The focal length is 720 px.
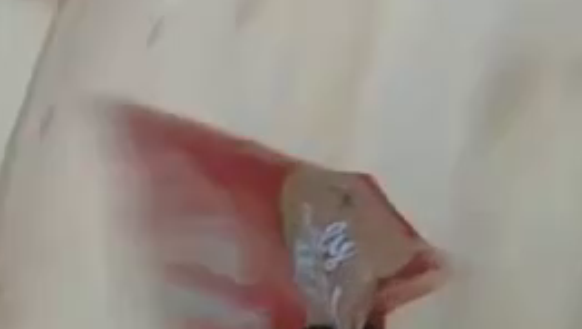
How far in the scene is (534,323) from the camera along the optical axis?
24.3cm

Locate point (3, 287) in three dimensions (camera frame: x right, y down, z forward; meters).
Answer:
(-0.108, 0.046, 0.265)

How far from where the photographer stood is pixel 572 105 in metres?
0.268

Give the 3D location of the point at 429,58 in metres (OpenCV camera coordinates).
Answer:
(0.053, -0.040, 0.280)

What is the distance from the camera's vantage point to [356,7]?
29.1 centimetres

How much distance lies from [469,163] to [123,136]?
132 millimetres

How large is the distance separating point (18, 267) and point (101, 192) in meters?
0.042

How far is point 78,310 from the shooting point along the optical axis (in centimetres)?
26.0

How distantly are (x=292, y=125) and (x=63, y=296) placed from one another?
0.107 meters

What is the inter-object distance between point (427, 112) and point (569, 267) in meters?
0.076

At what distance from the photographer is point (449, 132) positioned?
0.884 ft

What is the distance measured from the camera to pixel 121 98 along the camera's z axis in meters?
0.287

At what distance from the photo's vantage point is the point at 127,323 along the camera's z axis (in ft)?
0.841

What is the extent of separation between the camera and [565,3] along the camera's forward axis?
0.283 meters

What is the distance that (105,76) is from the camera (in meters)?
0.291

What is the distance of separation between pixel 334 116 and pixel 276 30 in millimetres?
44

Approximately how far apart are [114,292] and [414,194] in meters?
0.115

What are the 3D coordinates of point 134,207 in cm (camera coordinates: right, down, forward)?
(-5.9, 1.7, 27.1)
